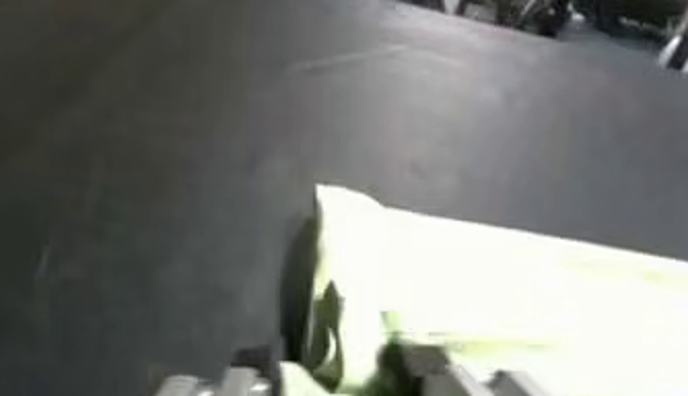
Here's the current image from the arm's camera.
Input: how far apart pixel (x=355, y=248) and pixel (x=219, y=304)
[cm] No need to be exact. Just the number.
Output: 6
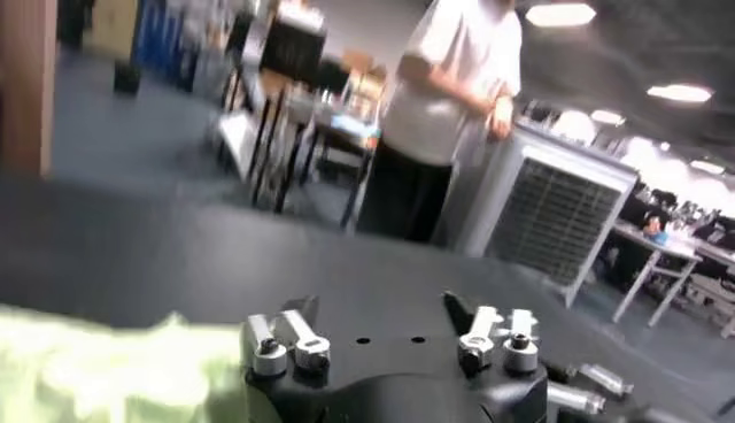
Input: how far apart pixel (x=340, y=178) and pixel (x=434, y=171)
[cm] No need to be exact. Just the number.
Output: 306
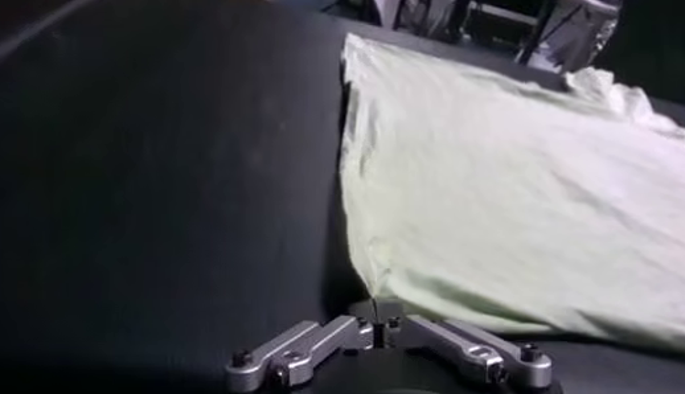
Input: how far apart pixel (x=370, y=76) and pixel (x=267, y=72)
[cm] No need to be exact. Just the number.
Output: 12
